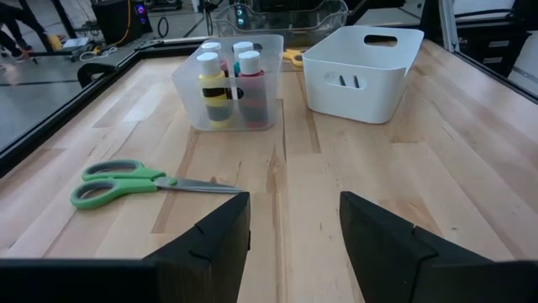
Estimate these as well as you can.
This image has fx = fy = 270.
Q: In terms of horizontal position, does the smooth white plastic bin at x=328, y=64 sit left of the gripper?
a) No b) Yes
A: a) No
Q: In the frame, is the scissors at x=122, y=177 right or left of the jaws?
a) left b) right
A: a) left
Q: If the gripper has to get closer to the smooth white plastic bin at x=328, y=64, which way should it move vertically in the image, down or up?
a) up b) down
A: a) up
Q: Which way in the image, up or down, should the robot move the smooth white plastic bin at x=328, y=64 to put it at the scissors?
a) up b) down
A: b) down
Q: fingertips past the smooth white plastic bin at x=328, y=64 after moving the gripper 20 centimetres forward?
a) No b) Yes
A: a) No
Q: After the gripper moves 30 centimetres in its pointing direction, are the fingertips beyond the point level with the scissors?
a) Yes b) No
A: a) Yes
